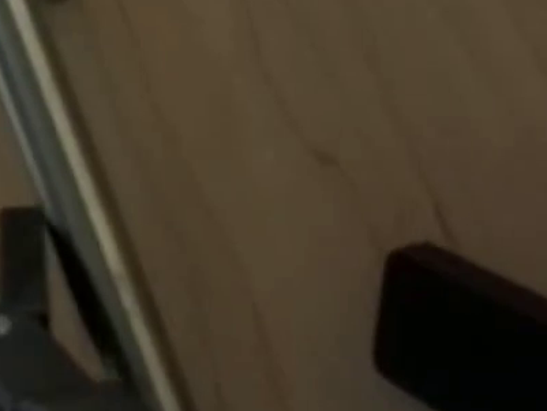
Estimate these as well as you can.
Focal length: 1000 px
[request] Quick check: how far is the spot at <175, 67> from the spot at <408, 268>? (in mm) Roughly is fine. Don't use digits.
[reply] fifty-five millimetres
[request] Quick check: how far is the spot at <10, 97> from the spot at <370, 389>? (in mm) Roughly is fine. Don't use digits.
[reply] seventy-five millimetres
[request] Quick check: how far is the spot at <193, 26> from the spot at <392, 332>? (in mm) Roughly is fine. Don't use digits.
[reply] sixty-three millimetres
[request] what depth is the spot at <337, 383> at
(in mm) Roughly is fine. Don't use digits.
[reply] one hundred seventy-two millimetres
[request] What's the camera depth reading for the spot at <370, 389>? (in mm) Roughly is fine. Don't use digits.
[reply] one hundred seventy-one millimetres
